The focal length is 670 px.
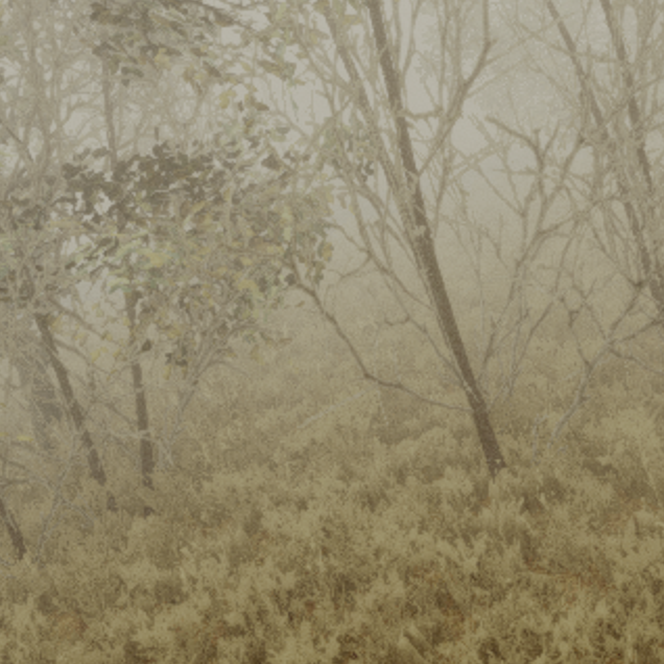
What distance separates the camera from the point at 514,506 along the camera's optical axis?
5926mm

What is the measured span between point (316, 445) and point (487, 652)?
3.39 m

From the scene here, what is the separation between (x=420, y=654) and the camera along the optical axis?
494 cm

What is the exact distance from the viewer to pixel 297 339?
11.6 metres

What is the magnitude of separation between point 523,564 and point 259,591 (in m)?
1.97

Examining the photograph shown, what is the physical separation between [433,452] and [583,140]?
11.3 ft

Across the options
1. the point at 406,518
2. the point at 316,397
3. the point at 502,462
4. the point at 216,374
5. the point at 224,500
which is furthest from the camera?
the point at 216,374

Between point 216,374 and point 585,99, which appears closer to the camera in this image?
point 585,99

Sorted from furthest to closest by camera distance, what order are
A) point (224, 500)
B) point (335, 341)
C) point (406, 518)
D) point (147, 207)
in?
point (335, 341)
point (147, 207)
point (224, 500)
point (406, 518)

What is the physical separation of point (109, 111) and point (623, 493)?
667 cm

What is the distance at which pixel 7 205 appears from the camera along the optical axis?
21.6ft

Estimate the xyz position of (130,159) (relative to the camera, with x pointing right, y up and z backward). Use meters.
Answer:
(-2.25, 1.94, -7.21)

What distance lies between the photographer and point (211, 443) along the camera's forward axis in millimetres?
7922

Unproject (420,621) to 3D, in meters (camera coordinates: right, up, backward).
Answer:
(0.60, -1.94, -4.90)

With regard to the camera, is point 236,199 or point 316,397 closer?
point 236,199

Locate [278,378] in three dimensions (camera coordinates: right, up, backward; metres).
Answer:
(-0.77, -0.61, -9.73)

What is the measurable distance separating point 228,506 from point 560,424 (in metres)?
3.38

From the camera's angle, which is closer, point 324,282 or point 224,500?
point 224,500

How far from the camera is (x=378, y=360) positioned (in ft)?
33.6

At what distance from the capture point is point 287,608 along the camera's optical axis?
5.75m

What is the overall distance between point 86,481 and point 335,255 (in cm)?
1094

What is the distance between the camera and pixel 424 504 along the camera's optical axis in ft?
19.4

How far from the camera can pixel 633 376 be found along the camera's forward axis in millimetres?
7211
